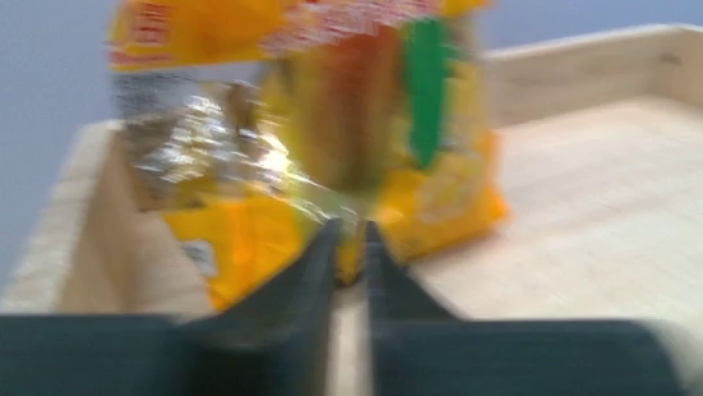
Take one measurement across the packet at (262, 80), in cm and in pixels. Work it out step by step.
True size ≈ 11.9 cm
Edge pixels: (115, 90), (480, 66)
Size in pixels = sqrt((480 - 115)^2 + (90 - 66)^2) = 366 px
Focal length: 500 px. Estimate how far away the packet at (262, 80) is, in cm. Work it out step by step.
Distance = focal length * true size / size in pixels = 500 * 11.9 / 366 = 16.3 cm
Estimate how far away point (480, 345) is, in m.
0.036
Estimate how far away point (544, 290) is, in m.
0.193
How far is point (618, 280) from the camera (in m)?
0.194
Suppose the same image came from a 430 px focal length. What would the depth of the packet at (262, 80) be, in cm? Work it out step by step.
Distance = focal length * true size / size in pixels = 430 * 11.9 / 366 = 14.0 cm
